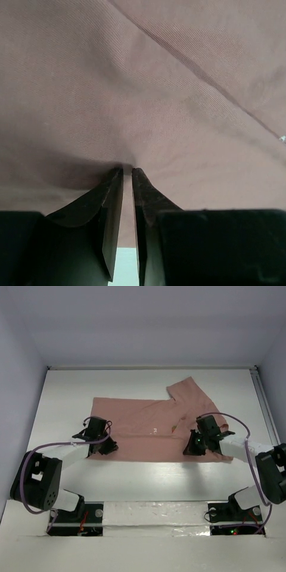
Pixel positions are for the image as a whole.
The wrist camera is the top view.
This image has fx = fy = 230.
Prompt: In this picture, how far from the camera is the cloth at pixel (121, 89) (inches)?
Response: 4.7 inches

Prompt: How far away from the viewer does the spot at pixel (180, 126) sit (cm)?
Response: 15.1 centimeters

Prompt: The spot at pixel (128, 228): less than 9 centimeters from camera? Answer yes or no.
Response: no

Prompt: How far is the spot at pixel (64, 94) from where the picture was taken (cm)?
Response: 10.7 centimeters

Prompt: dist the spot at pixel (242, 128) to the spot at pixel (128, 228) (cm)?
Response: 11.5 centimeters

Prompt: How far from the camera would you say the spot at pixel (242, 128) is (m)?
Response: 0.180 meters

